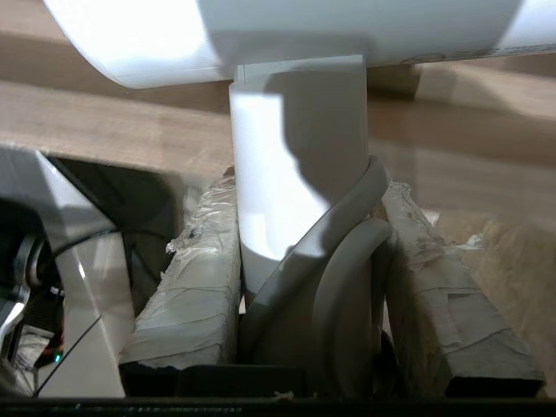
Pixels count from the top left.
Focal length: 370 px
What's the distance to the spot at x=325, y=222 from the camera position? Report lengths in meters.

I'd say 0.083 m.

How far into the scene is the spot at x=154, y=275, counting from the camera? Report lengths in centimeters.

It's roughly 50.5 cm from the lens.

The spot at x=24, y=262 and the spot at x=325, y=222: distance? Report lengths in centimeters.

Somewhere around 57.0 cm.

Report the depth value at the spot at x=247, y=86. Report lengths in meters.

0.081 m, roughly.

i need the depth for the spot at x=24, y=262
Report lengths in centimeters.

Roughly 51.5 cm.

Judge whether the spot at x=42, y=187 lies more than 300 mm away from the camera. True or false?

True

